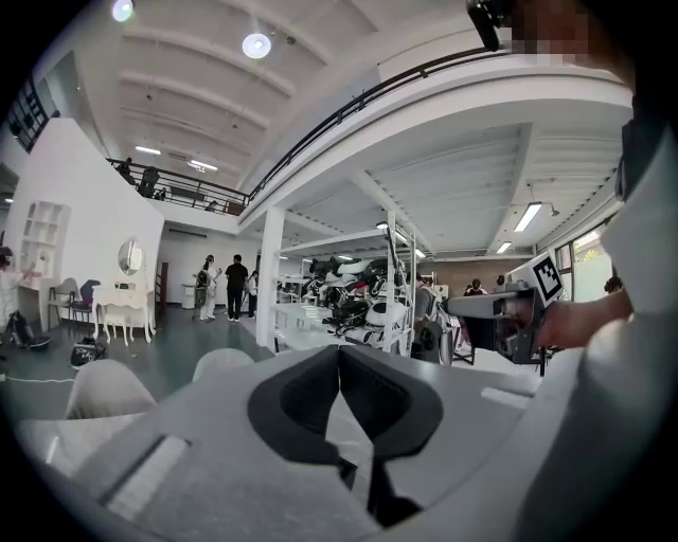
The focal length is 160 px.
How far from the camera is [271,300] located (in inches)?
98.79

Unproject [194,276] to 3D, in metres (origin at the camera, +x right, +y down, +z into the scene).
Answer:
(-4.463, 0.258, 3.934)

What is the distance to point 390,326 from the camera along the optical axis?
1103 millimetres

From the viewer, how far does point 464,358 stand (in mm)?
2477

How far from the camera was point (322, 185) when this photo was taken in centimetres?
197.3

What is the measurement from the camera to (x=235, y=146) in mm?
4765

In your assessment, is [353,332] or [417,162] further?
[417,162]

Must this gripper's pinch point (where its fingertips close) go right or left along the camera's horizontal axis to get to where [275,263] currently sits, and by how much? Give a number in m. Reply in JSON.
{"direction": "left", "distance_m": 1.079}

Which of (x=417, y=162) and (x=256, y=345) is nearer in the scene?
(x=417, y=162)

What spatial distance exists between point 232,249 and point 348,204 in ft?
14.29

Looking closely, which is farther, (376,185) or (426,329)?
(376,185)

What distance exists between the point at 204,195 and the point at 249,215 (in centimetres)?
187.3

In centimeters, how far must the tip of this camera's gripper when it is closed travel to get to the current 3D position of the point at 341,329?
134.3

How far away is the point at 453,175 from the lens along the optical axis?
1.77 meters

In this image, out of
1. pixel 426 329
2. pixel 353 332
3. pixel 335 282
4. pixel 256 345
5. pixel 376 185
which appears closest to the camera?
pixel 426 329

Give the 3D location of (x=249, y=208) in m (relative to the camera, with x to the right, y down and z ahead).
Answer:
(-2.133, -1.444, 3.382)

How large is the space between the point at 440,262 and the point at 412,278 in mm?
4986

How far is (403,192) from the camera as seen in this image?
94.32 inches

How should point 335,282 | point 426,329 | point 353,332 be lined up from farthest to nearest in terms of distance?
point 335,282 > point 353,332 > point 426,329

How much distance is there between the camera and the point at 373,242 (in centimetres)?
159.2

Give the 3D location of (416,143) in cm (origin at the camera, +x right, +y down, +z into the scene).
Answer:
(71.3, -115.3, 116.1)

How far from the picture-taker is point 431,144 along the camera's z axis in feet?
4.50

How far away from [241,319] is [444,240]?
6.57m

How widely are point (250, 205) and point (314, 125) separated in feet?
8.47

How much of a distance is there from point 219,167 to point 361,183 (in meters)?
7.54

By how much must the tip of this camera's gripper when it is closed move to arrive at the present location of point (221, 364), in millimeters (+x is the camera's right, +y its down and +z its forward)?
(-570, 410, 487)

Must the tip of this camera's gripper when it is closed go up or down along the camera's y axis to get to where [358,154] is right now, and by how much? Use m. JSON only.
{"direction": "up", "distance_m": 1.197}
